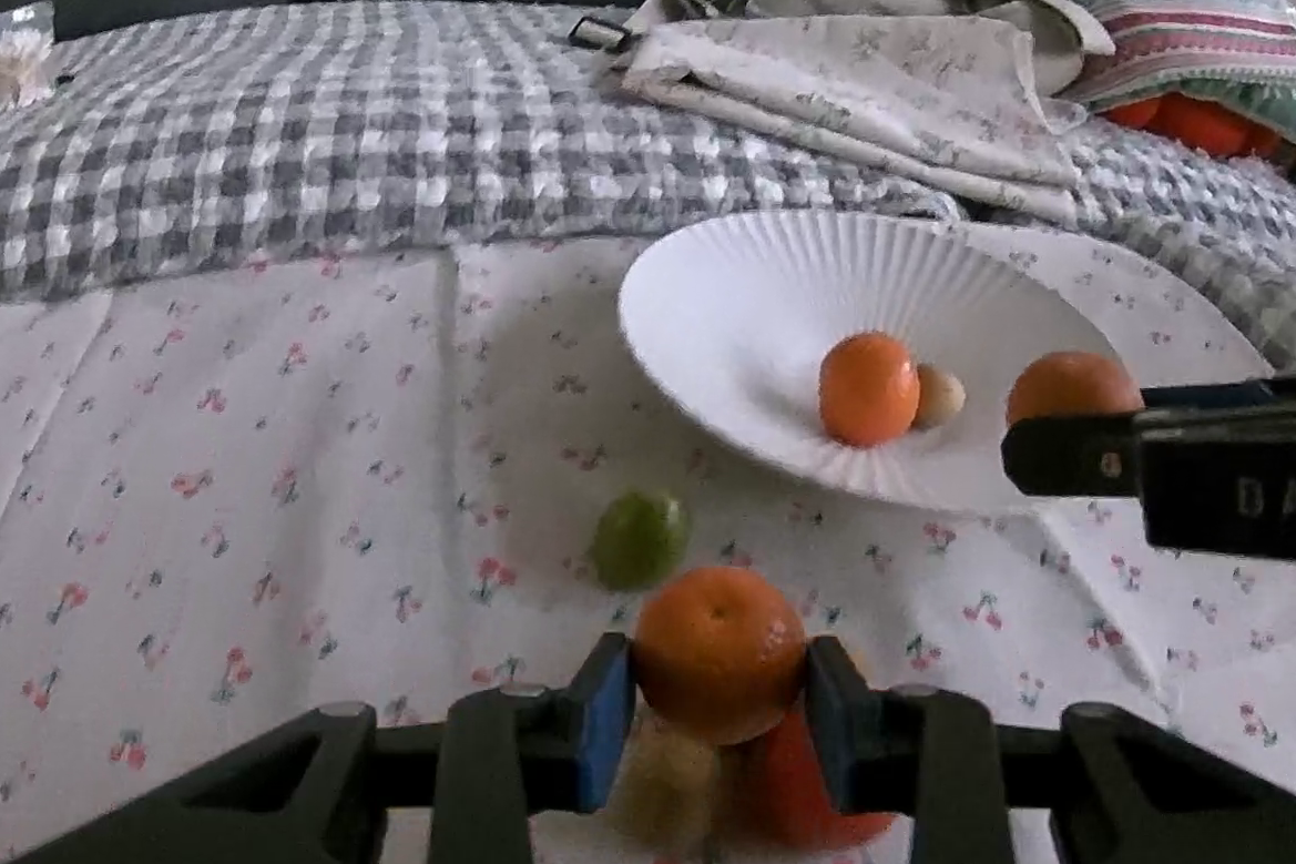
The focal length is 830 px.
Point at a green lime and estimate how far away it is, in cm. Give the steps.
Pixel: (639, 538)
Edge pixels: (631, 593), (646, 490)
Size in pixels = sqrt((646 - 631)^2 + (593 - 490)^2) = 104 px
Physical size ≈ 3.3 cm
Distance from the camera = focal length * physical size / size in pixels = 830 * 3.3 / 104 = 26.3 cm
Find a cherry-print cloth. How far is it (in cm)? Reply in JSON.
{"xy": [179, 491], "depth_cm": 25.7}
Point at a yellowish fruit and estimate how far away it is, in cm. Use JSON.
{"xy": [669, 785], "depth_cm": 18.5}
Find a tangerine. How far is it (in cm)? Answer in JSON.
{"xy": [722, 652], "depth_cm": 14.2}
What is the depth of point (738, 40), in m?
0.601
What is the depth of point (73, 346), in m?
0.311
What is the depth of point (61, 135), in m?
0.345
